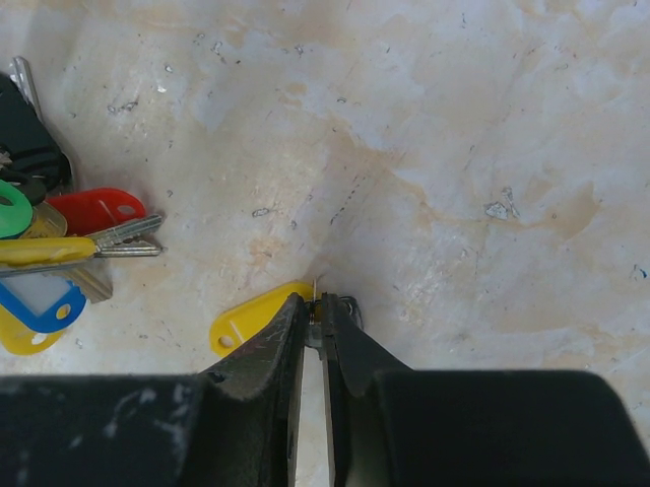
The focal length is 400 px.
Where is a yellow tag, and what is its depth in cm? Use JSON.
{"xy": [249, 320], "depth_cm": 15.3}
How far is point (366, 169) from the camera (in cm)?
14.2
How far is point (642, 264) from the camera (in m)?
0.14
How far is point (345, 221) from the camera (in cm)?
14.6
